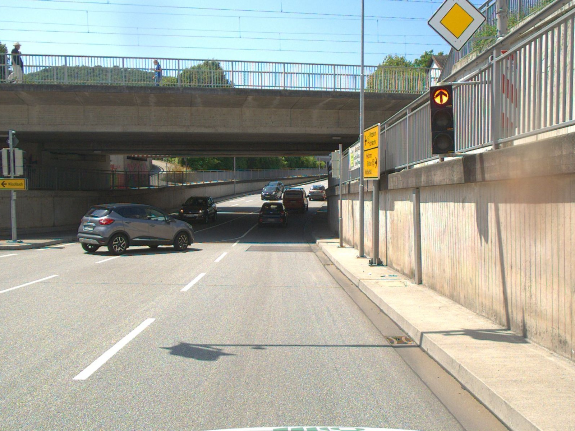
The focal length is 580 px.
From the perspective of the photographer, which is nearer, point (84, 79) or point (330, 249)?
point (330, 249)

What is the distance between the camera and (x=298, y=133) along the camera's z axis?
2963cm

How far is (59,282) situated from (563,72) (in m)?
10.1

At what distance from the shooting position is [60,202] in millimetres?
33166

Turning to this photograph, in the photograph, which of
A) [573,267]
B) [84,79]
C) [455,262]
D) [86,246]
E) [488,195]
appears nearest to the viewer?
[573,267]

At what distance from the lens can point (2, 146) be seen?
36.3 metres

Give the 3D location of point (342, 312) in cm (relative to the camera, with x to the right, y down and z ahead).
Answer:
(86, 143, 899)

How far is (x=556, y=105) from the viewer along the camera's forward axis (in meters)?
5.91

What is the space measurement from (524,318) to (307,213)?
42.3 metres

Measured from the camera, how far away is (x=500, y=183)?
281 inches

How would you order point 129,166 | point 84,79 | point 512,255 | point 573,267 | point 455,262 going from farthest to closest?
point 129,166 > point 84,79 > point 455,262 > point 512,255 > point 573,267

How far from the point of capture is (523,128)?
6720 millimetres

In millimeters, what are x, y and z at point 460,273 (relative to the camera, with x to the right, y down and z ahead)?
(2616, 842, 8791)

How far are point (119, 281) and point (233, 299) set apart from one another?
3.37m

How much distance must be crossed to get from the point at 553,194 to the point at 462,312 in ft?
9.02

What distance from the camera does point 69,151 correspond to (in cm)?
3791

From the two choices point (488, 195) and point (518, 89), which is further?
point (488, 195)

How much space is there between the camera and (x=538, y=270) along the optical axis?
618cm

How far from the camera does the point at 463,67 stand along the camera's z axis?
28.1 ft

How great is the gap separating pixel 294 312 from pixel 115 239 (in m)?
11.0

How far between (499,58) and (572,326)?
339 cm

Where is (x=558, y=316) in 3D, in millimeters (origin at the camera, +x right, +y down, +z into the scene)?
(2701, 962, 5789)

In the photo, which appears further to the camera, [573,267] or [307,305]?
[307,305]
